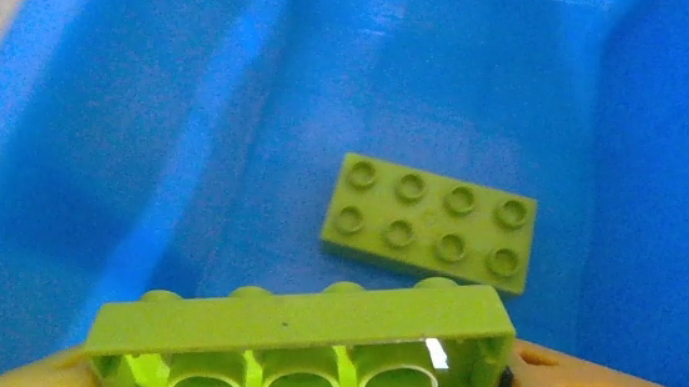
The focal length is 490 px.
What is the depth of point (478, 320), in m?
0.073
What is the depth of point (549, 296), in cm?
17.2
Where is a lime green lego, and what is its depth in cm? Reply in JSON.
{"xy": [398, 217], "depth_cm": 17.4}
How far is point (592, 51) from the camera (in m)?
0.206
